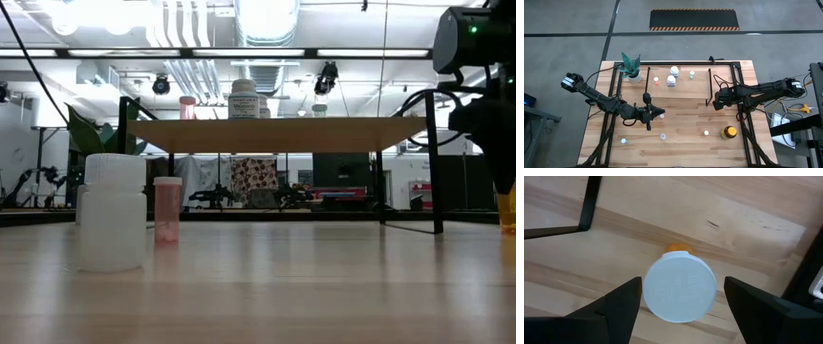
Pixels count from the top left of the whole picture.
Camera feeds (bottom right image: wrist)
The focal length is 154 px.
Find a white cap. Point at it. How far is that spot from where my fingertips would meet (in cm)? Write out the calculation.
Where the fingertips would meet: pixel (687, 285), depth ≈ 10.9 cm
White cap: pixel (679, 287), depth ≈ 8.9 cm
Ahead = object depth - fingertip depth = 8.9 - 10.9 = -2.0 cm
Right of the fingertips ≈ -0.6 cm
Down from the fingertips ≈ -0.2 cm
Distance = sqrt(ahead^2 + right^2 + down^2) = sqrt((-2.0)^2 + (-0.6)^2 + (-0.2)^2) = 2.1 cm
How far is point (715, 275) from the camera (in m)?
0.153
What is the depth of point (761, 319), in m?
0.070
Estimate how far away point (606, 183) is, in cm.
14.3
